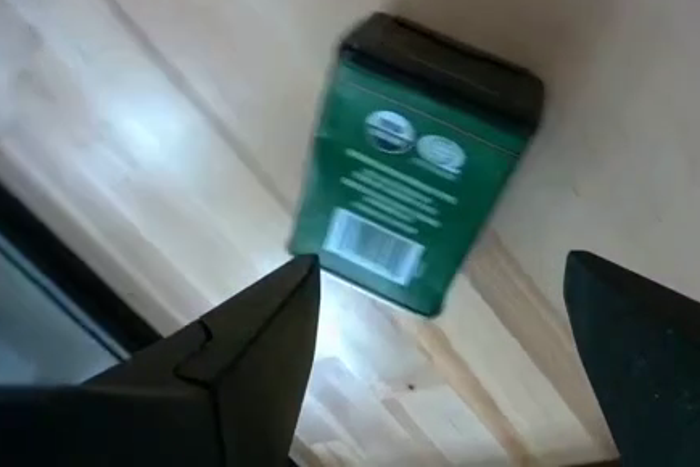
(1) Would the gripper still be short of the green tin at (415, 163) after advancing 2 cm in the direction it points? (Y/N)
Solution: Y
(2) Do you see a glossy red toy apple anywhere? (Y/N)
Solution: N
